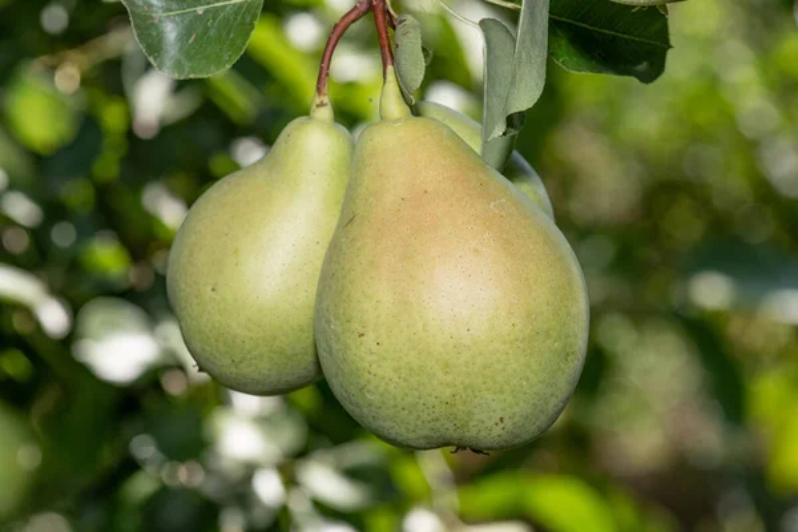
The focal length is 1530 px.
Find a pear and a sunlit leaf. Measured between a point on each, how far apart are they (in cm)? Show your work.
Pear: pixel (446, 295), depth ≈ 39.7 cm
Sunlit leaf: pixel (408, 53), depth ≈ 42.4 cm
Difference across the image ≈ 6.7 cm
Depth difference = 42.4 − 39.7 = 2.7 cm
Distance = √(difference across the image² + depth difference²) = √(6.7² + 2.7²) = 7.2 cm
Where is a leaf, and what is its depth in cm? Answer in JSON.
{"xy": [496, 89], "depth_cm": 41.7}
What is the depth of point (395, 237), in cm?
40.8
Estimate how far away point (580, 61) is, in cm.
46.7
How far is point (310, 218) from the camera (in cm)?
44.0
